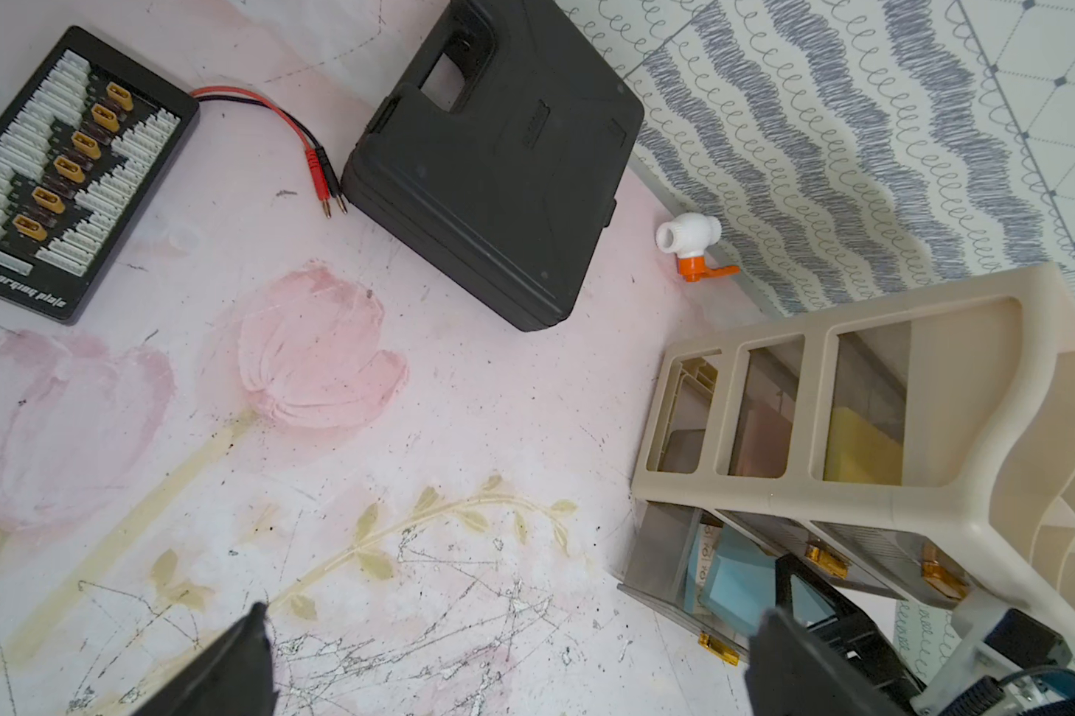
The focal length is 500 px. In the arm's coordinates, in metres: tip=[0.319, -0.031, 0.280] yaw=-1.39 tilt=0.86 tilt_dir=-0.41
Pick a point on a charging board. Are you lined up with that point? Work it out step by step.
Charging board: pixel (49, 172)
Where the gripper would land if it went straight down: (282, 527)
Gap right in the image ~ -0.133 m
Gap up in the image ~ 0.178 m
Image right, in the arm's axes = (cos(yaw), sin(yaw)) = (cos(-1.39), sin(-1.39)) = (0.180, -0.984)
Image up, in the arm's axes = (-sin(yaw), cos(yaw)) = (0.984, 0.180)
Move = gap right * image right + gap up * image up = -0.133 * (0.180, -0.984) + 0.178 * (0.984, 0.180) = (0.151, 0.163) m
New position = tip + move = (0.319, -0.031) + (0.151, 0.163) = (0.470, 0.132) m
Distance to move = sqrt(0.151**2 + 0.163**2) = 0.222 m
Lined up (within 0.02 m)? 0.222 >= 0.02, so no
